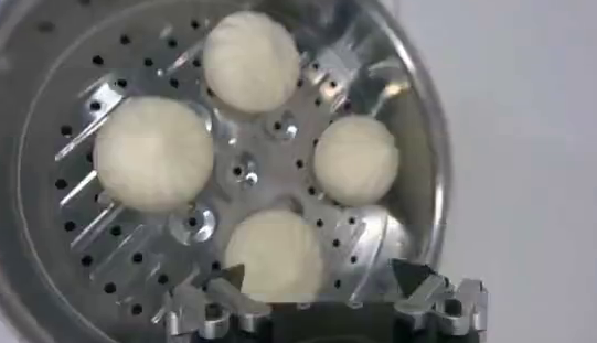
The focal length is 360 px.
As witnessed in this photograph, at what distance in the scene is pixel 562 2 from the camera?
1.924 feet

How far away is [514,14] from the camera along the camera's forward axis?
0.54 meters

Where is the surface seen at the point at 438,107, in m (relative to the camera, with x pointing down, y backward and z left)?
(-0.047, -0.267, -0.104)

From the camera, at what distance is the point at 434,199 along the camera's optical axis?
0.27m

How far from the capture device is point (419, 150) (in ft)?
0.91

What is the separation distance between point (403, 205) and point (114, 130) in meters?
0.22

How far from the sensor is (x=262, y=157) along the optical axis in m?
0.29

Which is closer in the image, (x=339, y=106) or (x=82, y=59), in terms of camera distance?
(x=82, y=59)

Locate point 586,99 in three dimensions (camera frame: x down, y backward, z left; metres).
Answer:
(-0.117, -0.577, -0.471)

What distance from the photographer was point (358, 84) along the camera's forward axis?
12.73 inches

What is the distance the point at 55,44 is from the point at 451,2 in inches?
18.48

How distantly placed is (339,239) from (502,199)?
0.954ft

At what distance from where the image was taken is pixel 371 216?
31.7 cm

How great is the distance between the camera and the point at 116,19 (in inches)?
10.40

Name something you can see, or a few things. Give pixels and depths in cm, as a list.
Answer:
- steamer (16, 119): 22.0 cm

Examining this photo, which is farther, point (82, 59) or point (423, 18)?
point (423, 18)

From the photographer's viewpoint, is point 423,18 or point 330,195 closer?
point 330,195

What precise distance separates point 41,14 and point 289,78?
153 mm
